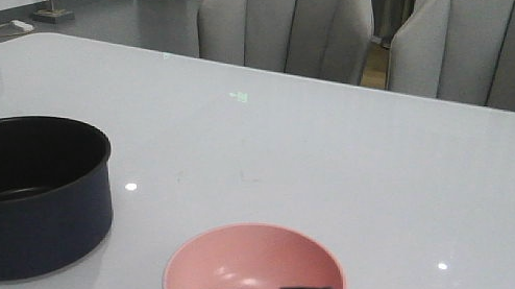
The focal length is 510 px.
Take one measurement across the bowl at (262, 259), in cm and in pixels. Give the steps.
Real span ≈ 13.3 cm
Opposite edges: (163, 278), (342, 273)
Span in pixels = √((342 - 163)² + (278 - 273)²) = 179 px
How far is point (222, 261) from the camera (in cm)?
42.5
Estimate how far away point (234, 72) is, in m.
0.95
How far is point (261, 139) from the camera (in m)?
0.71
